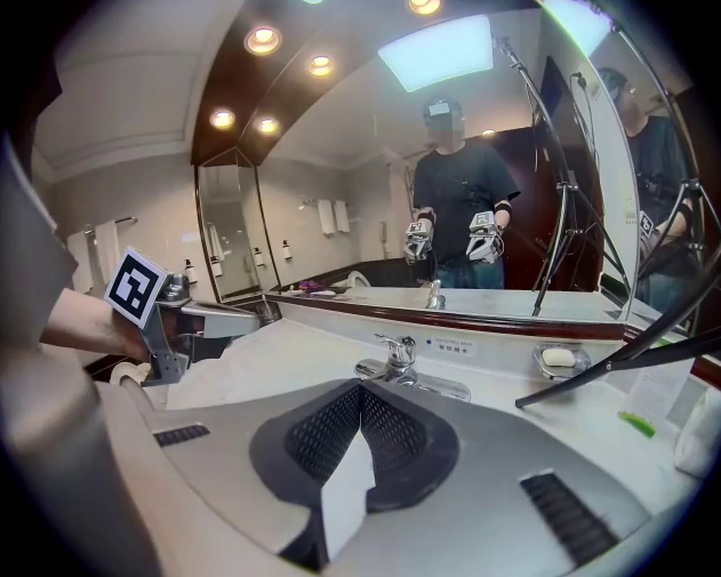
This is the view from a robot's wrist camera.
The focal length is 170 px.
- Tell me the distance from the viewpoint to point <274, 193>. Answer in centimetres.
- 133.1 cm
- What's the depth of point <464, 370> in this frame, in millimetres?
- 325 mm
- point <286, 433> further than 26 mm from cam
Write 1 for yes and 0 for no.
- 1
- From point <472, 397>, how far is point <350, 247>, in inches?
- 75.3 in
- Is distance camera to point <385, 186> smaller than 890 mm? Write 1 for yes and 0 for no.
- 0
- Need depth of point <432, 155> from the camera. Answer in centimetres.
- 73.4 cm
